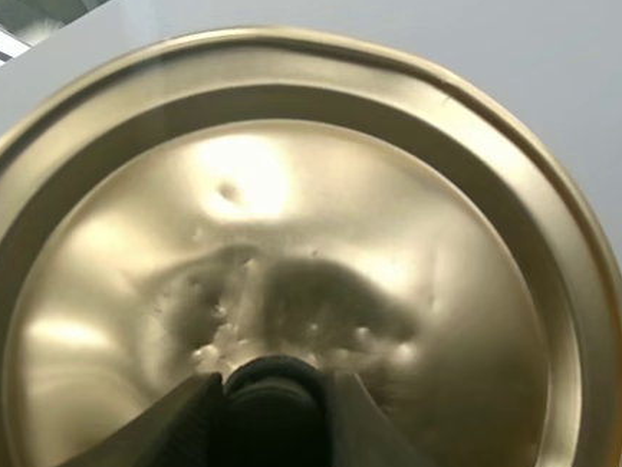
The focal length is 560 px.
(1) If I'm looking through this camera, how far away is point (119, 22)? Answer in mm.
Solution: 401
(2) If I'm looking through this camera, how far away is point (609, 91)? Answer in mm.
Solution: 393
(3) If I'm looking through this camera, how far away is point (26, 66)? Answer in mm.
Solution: 401
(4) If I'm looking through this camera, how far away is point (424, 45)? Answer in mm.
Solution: 395
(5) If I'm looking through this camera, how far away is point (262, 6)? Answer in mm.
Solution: 398
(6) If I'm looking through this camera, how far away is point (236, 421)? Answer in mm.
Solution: 118
